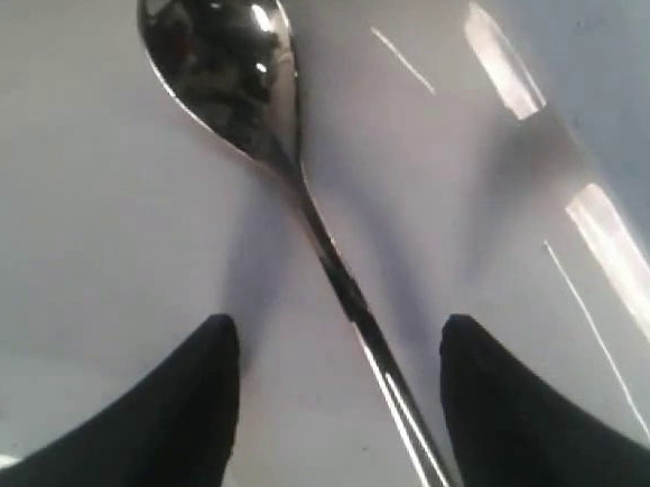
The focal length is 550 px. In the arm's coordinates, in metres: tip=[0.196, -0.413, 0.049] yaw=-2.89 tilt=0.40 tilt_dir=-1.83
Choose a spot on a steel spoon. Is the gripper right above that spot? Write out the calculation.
Steel spoon: at (216, 58)
Spot straight below the gripper: (329, 341)
Offset right in the picture ≈ -0.025 m
Offset up in the picture ≈ 0.062 m
Picture right, in the arm's axes = (cos(yaw), sin(yaw)) = (cos(-2.89), sin(-2.89)) = (-0.969, -0.249)
Picture up, in the arm's axes = (-sin(yaw), cos(yaw)) = (0.249, -0.969)
Move = offset right × picture right + offset up × picture up = -0.025 × (-0.969, -0.249) + 0.062 × (0.249, -0.969) = (0.040, -0.054) m
Target = tip + move = (0.196, -0.413) + (0.040, -0.054) = (0.236, -0.467) m
Distance to move = √(0.040² + (-0.054)²) = 0.067 m
Lined up (within 0.02 m)? 0.067 ≥ 0.02, so no
